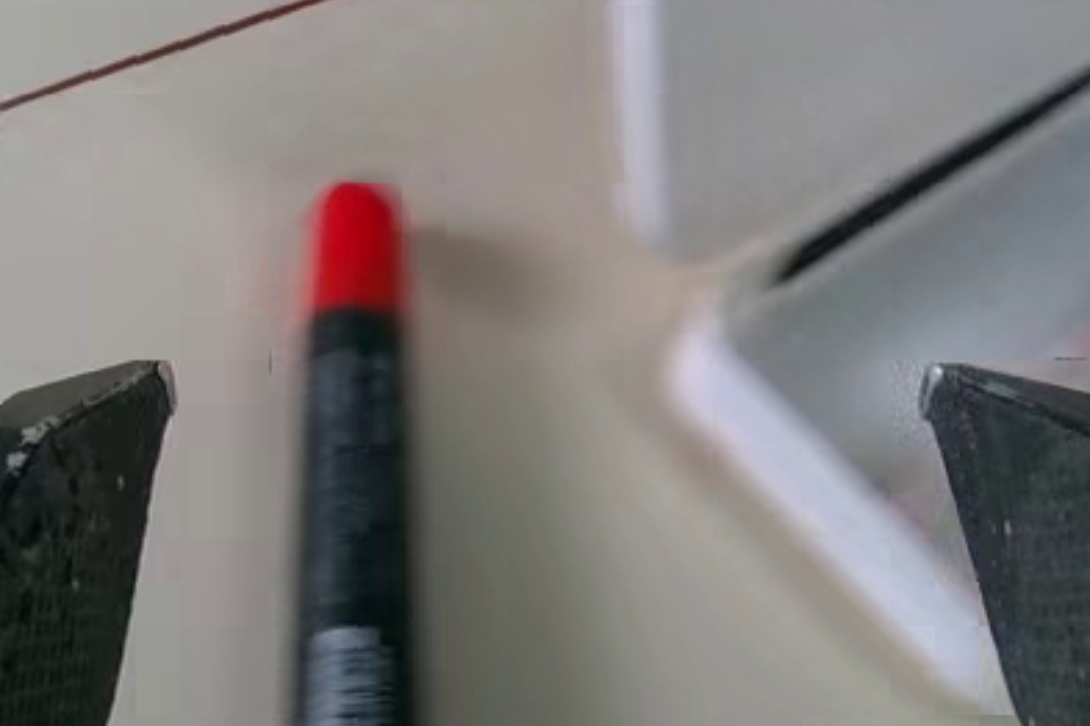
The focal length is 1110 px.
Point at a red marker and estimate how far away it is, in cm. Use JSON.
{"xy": [345, 569], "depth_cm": 16.3}
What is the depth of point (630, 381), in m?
0.210
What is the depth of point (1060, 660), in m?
0.081
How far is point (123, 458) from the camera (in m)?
0.090
